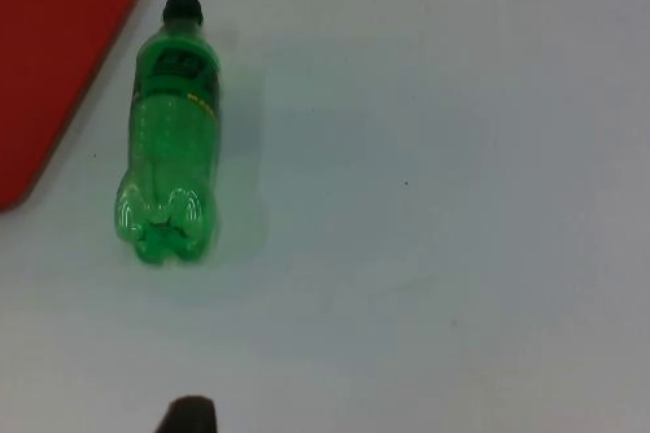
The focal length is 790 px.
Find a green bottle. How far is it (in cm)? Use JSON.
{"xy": [166, 211], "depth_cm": 45.9}
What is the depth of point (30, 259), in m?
0.506
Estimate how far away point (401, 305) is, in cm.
46.5
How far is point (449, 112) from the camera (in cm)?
57.0
